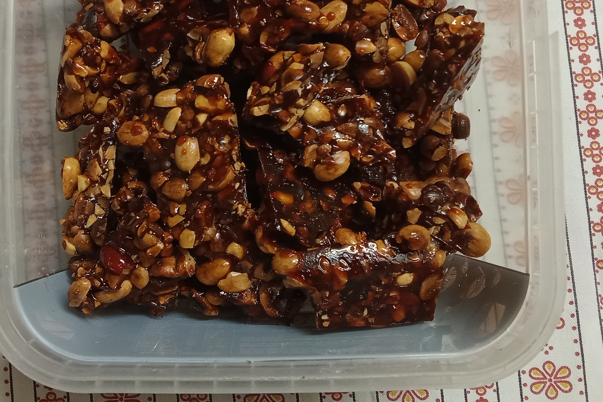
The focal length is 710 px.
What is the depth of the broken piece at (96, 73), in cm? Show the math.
Endpoints: (69, 27), (69, 131)
True size: about 3.2 cm
Size in pixels = 131 - 27 = 104 px
Depth = focal length * true size / size in pixels = 710 * 3.2 / 104 = 21.8 cm
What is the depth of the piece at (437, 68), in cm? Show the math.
Endpoints: (474, 11), (404, 146)
True size: about 4.7 cm
Size in pixels = sqrt((474 - 404)^2 + (146 - 11)^2) = 152 px
Depth = focal length * true size / size in pixels = 710 * 4.7 / 152 = 22.0 cm
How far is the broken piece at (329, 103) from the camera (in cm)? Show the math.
Endpoints: (281, 50), (330, 180)
True size: about 4.1 cm
Size in pixels = sqrt((330 - 281)^2 + (180 - 50)^2) = 139 px
Depth = focal length * true size / size in pixels = 710 * 4.1 / 139 = 20.9 cm
